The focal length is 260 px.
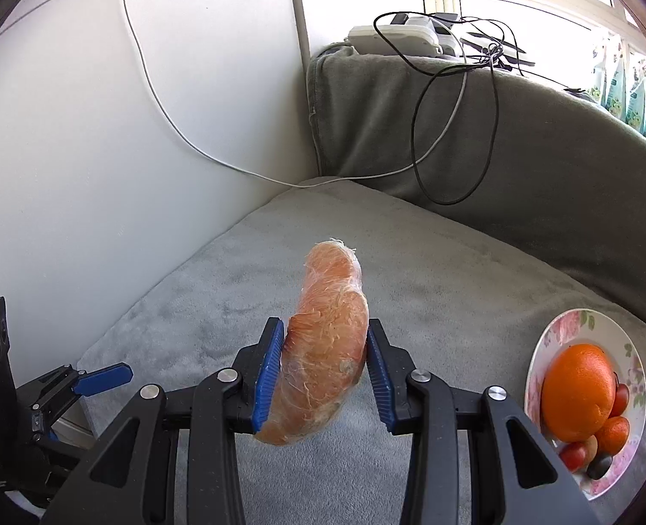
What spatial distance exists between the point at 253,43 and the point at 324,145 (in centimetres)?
19.1

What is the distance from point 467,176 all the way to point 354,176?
0.176 metres

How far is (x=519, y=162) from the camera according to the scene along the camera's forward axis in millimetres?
212

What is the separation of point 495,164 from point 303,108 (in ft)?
0.929

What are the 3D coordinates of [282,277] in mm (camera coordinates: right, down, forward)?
(-41, 15, 267)

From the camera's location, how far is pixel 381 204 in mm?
333

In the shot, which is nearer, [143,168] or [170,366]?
[170,366]

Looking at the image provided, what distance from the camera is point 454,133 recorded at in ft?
0.811

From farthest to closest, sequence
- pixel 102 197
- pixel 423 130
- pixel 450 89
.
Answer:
pixel 423 130 → pixel 450 89 → pixel 102 197

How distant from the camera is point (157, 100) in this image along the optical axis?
196mm

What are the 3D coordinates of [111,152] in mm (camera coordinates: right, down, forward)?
(-212, -109, 182)

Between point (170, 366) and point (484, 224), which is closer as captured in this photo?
point (170, 366)

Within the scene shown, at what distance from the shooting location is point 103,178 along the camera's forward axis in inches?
7.36

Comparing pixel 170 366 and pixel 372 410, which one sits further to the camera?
pixel 170 366

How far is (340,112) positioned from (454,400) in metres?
0.360

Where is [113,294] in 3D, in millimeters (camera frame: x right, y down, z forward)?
(-249, 39, 239)

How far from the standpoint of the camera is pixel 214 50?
0.691ft

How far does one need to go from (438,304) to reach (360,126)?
253 mm

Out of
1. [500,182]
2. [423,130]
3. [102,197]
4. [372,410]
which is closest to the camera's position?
[372,410]

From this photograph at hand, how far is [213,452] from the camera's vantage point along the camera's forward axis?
46mm

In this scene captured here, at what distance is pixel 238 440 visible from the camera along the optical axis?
153mm

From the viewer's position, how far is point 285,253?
0.291m

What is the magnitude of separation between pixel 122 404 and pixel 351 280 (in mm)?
243
